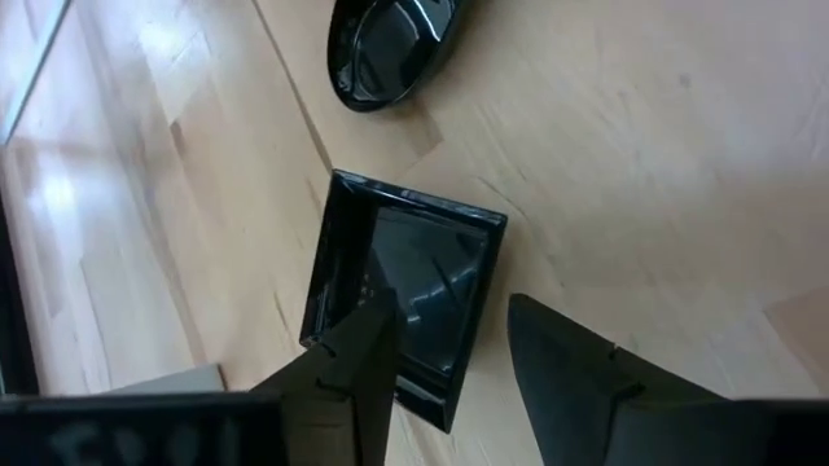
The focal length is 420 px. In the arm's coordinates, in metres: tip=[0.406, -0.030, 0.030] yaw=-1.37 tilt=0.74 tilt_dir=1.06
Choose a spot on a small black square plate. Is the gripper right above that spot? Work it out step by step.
Small black square plate: pixel (409, 241)
Where the gripper would land: (465, 308)
Gap right in the image ≈ -0.023 m
Gap up in the image ≈ 0.020 m
Image right, in the arm's axes = (cos(yaw), sin(yaw)) = (cos(-1.37), sin(-1.37)) = (0.199, -0.980)
Image up, in the arm's axes = (-sin(yaw), cos(yaw)) = (0.980, 0.199)
Move = gap right * image right + gap up * image up = -0.023 * (0.199, -0.980) + 0.020 * (0.980, 0.199) = (0.015, 0.027) m
Goal = tip + move = (0.406, -0.030) + (0.015, 0.027) = (0.421, -0.003) m
Distance to move = sqrt(0.015^2 + 0.027^2) = 0.031 m
Lined up (within 0.02 m)? 0.031 >= 0.02, so no
